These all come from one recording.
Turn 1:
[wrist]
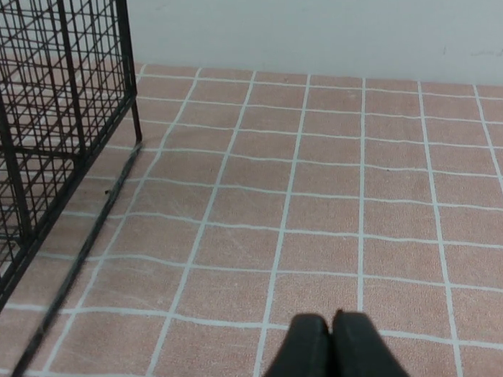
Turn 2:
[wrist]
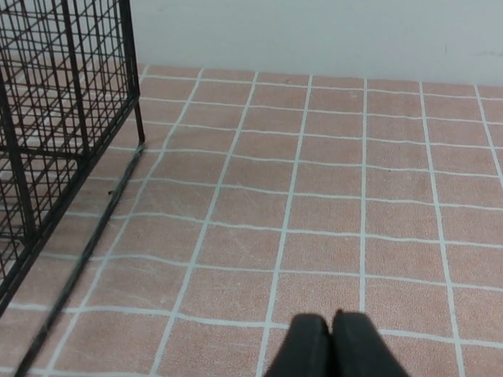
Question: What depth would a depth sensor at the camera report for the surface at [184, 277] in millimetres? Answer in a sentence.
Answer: In camera coordinates, the surface at [184, 277] has a depth of 364 mm.

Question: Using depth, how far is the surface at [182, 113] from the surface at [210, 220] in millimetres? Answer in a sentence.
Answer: The surface at [182, 113] and the surface at [210, 220] are 141 mm apart.

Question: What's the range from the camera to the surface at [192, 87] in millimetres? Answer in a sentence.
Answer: From where the picture was taken, the surface at [192, 87] is about 559 mm away.

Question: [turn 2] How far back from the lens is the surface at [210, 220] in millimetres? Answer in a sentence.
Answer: From where the picture was taken, the surface at [210, 220] is about 406 mm away.

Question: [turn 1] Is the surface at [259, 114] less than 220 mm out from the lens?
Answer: No.

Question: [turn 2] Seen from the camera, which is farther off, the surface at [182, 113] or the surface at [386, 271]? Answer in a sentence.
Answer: Depth comparison of the surface at [182, 113] and the surface at [386, 271]: the farther is the surface at [182, 113].

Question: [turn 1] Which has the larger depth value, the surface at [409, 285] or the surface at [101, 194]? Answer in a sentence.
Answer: From the camera's viewpoint, the farther of the surface at [409, 285] and the surface at [101, 194] is the surface at [101, 194].

